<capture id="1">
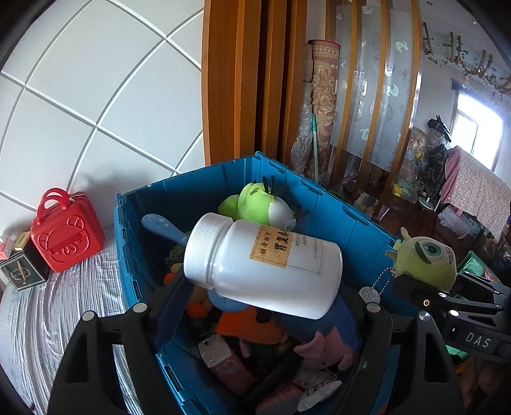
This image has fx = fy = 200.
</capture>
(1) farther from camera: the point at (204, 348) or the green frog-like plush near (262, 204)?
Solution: the green frog-like plush near (262, 204)
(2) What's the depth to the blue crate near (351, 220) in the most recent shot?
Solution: 14.0 in
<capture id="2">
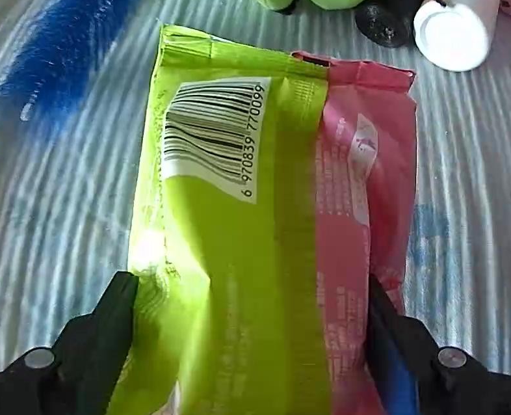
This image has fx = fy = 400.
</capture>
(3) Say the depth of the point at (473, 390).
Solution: 2.6 in
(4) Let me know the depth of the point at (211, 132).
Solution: 4.1 in
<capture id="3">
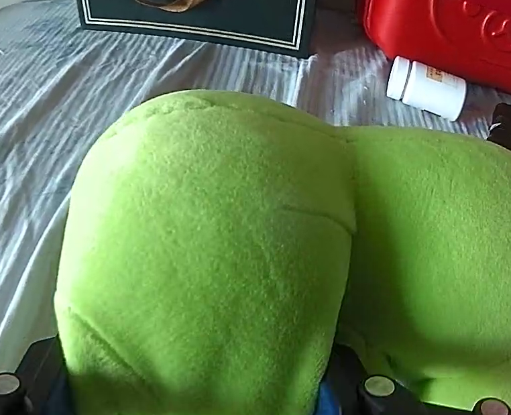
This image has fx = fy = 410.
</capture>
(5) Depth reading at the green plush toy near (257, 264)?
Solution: 3.4 in
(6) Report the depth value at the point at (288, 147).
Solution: 4.1 in
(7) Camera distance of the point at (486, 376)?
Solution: 4.2 in
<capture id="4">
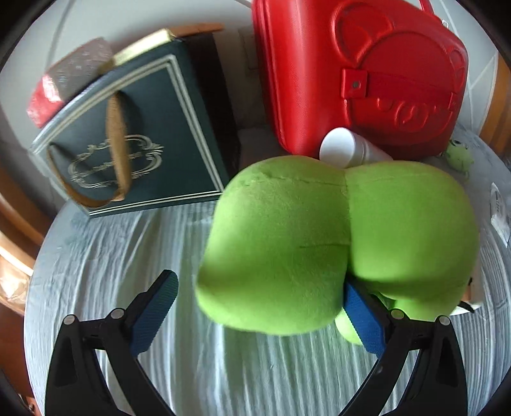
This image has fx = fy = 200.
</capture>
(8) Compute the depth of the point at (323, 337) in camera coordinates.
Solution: 5.4 in
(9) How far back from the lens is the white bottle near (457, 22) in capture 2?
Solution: 7.8 in
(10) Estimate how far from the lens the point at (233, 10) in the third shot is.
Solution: 15.8 in
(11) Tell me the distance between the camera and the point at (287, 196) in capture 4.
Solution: 3.8 in
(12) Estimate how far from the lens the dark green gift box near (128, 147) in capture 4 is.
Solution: 6.1 in
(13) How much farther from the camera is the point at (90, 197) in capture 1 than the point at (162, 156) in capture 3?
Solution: 19.9 in
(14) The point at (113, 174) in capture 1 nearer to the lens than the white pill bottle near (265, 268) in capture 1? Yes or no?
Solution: no
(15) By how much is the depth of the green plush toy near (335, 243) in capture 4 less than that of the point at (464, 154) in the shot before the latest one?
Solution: 0.9 in
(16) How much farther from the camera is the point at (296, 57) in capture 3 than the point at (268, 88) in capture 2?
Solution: 12.7 in
